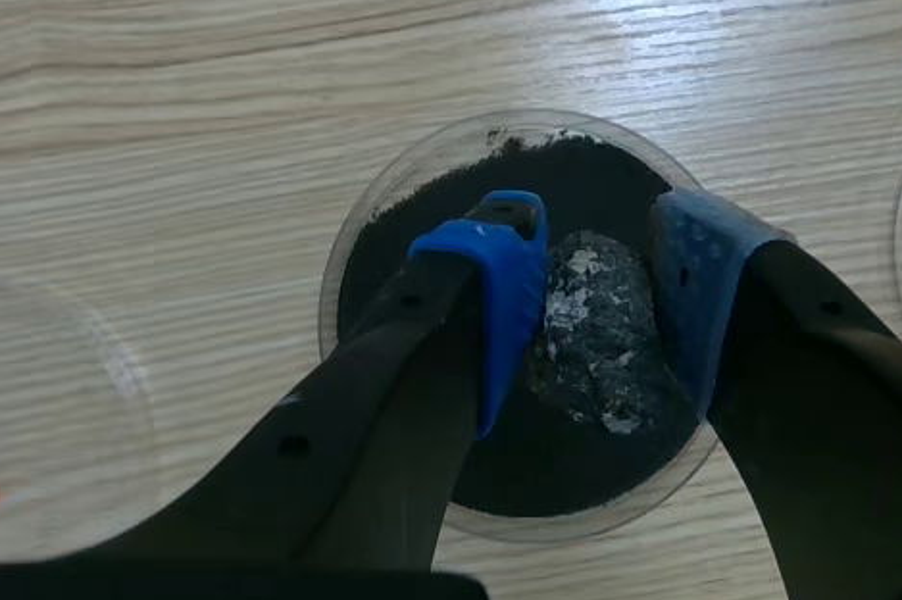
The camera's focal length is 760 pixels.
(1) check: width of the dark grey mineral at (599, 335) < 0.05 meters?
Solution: yes
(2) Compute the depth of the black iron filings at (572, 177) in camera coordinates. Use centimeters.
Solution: 17.3 centimeters
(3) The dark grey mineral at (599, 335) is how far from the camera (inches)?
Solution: 5.5 inches
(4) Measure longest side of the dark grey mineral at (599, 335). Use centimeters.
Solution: 3.8 centimeters
